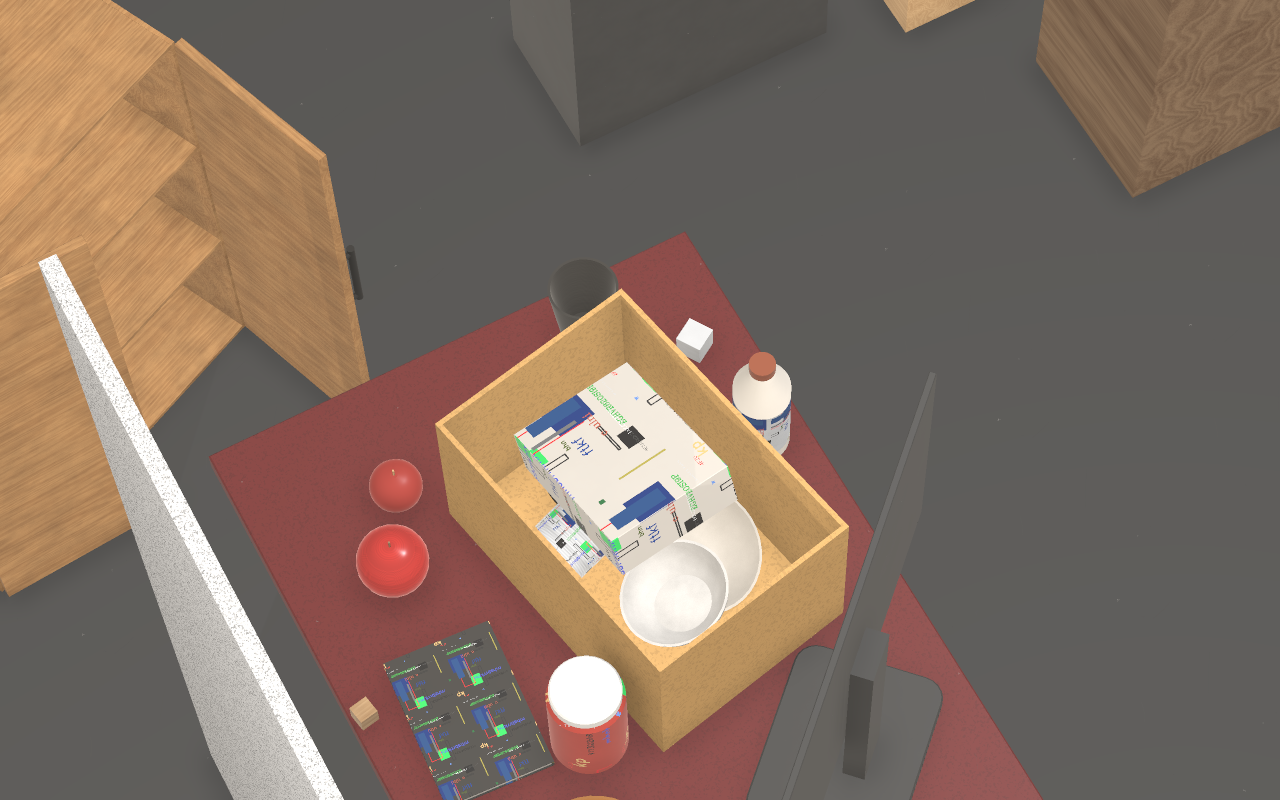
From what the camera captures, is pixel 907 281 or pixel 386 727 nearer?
pixel 386 727

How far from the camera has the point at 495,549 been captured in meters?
3.850

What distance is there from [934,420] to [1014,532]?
20.4cm

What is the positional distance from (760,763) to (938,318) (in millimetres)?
1325

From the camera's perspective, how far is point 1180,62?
4747 mm

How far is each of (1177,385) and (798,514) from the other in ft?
4.216

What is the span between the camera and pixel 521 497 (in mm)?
3928

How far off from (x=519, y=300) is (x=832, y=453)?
510 mm

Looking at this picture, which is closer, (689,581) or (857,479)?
(689,581)

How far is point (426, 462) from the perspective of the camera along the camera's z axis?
12.975 ft

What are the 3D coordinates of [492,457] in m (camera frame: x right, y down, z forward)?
(-0.165, 0.064, 3.879)

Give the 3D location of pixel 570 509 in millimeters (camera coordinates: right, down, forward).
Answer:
(-75, 118, 3733)

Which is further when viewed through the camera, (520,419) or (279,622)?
(279,622)

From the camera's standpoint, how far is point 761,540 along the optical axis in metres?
3.896

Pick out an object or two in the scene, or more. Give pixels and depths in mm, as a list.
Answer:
- jar [587,715]: 3654 mm
- book [468,714]: 3797 mm

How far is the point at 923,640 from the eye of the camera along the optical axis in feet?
12.590

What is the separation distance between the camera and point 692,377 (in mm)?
3768

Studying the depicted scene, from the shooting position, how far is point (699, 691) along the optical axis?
12.195 feet
